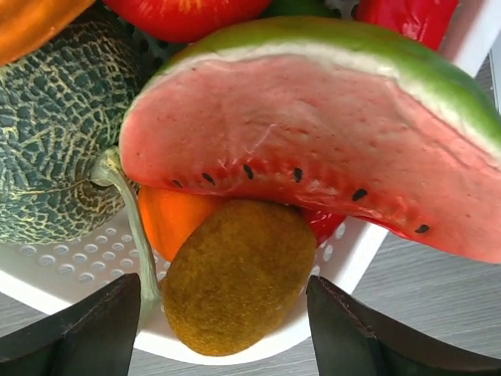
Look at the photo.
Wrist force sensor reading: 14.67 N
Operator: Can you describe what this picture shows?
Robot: A dark two-fingered gripper is over a white perforated basket holding what look like fake fruits and vegetables, including a watermelon slice, a netted melon and a fuzzy brown oval item.
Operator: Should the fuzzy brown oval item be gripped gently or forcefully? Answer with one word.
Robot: Gently
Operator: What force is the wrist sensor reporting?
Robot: 14.67 N
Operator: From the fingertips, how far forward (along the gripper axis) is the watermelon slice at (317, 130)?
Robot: 1.7 cm
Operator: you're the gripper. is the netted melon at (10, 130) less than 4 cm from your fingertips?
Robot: No
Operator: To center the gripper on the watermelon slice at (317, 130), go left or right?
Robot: Right
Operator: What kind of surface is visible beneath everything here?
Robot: A grey, wood-like surface
